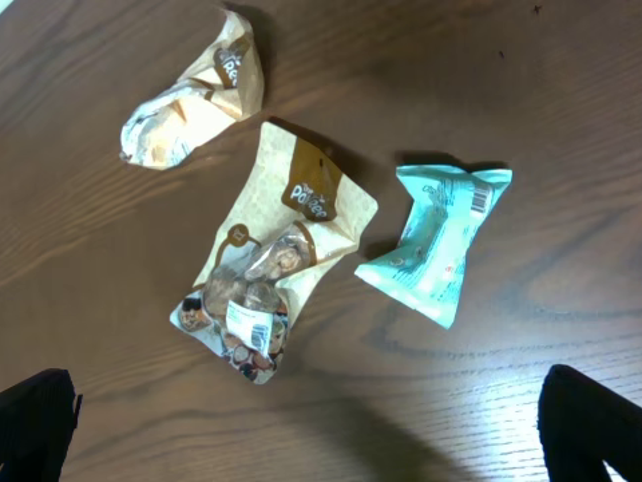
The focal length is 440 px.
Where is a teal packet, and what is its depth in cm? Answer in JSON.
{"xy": [417, 273], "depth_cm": 32.6}
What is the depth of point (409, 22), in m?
0.37
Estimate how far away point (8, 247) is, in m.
0.60
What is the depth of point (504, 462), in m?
0.35
